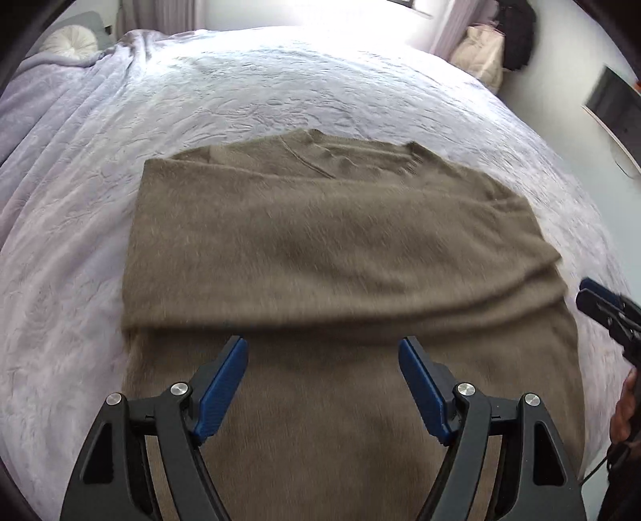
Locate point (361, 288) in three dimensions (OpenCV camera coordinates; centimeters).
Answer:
(2.4, 0.9, 15.0)

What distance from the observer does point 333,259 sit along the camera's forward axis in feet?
0.511

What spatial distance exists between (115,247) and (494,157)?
48.2cm

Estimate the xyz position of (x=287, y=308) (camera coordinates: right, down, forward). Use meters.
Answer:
(-0.019, 0.020, 0.137)

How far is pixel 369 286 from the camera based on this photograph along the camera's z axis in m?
0.151

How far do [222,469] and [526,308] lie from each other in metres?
0.250

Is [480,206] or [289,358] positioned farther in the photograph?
[480,206]

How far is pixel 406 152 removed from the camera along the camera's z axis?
231 mm

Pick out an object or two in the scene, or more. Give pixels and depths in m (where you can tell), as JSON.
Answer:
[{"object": "bedspread", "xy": [80, 200]}, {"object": "brown sweater", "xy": [320, 248], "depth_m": 0.158}]

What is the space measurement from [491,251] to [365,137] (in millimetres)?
172

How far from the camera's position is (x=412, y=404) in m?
0.124

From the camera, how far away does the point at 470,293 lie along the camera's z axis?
0.518ft

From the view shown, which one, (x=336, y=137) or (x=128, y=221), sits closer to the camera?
(x=128, y=221)

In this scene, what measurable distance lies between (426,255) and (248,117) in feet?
0.772

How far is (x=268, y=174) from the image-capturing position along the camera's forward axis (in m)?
0.181

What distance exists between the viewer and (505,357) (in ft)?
0.473

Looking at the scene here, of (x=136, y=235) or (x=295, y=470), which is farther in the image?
(x=136, y=235)

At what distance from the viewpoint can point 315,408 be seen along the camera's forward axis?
118mm
